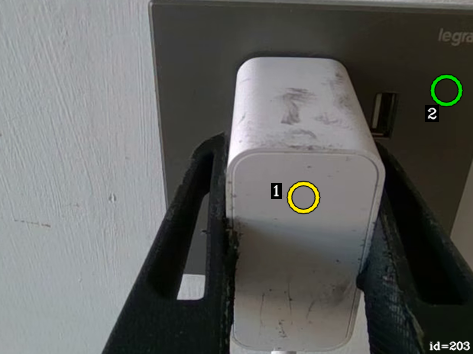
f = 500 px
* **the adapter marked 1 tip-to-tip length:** 7.1 centimeters.
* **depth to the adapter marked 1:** 9.6 centimeters.
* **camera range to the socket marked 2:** 13.2 centimeters.
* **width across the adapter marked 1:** 2.9 centimeters.
